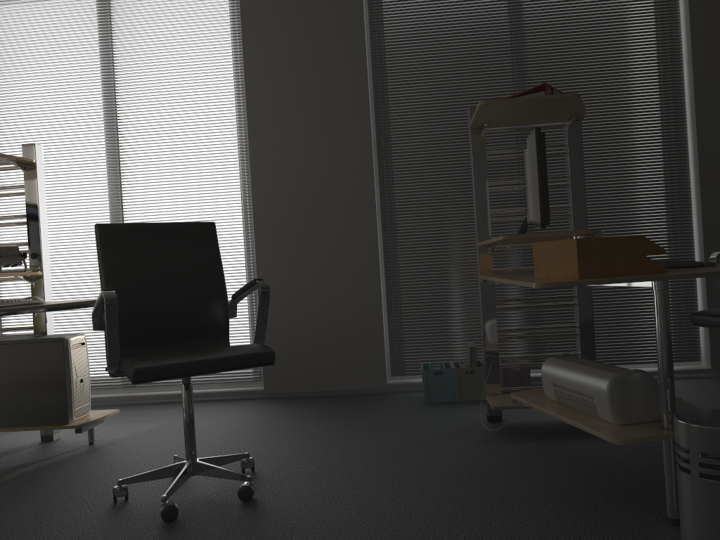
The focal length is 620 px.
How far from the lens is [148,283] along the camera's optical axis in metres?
2.48

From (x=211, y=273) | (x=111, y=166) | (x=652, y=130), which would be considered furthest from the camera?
(x=111, y=166)

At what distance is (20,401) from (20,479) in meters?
0.51

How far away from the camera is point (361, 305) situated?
158 inches

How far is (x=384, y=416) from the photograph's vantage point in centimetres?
335

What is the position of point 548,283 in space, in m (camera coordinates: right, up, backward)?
(0.51, -0.04, -1.70)

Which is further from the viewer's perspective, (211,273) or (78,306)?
(78,306)

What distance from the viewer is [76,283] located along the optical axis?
4.21 meters

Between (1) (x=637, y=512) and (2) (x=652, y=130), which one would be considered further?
(2) (x=652, y=130)

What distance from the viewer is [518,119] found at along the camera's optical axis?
294 centimetres

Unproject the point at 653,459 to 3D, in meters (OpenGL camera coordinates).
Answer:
(1.13, -0.73, -2.39)

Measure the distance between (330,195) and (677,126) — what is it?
2.22m

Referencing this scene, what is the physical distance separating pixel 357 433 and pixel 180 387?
1701 mm

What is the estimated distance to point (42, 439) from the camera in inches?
129

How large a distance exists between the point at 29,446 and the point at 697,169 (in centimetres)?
413

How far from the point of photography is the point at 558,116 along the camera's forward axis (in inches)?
115

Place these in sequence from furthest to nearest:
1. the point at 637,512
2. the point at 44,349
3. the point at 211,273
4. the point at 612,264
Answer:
1. the point at 44,349
2. the point at 211,273
3. the point at 637,512
4. the point at 612,264

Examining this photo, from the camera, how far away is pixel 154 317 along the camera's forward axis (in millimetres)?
2459

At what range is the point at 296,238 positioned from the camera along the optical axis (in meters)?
4.03

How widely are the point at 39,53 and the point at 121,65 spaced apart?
0.68 metres

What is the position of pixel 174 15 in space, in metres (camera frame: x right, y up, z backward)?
(-1.23, 1.69, -4.14)

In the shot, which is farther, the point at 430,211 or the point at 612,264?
the point at 430,211

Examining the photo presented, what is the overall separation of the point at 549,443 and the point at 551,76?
7.86 ft
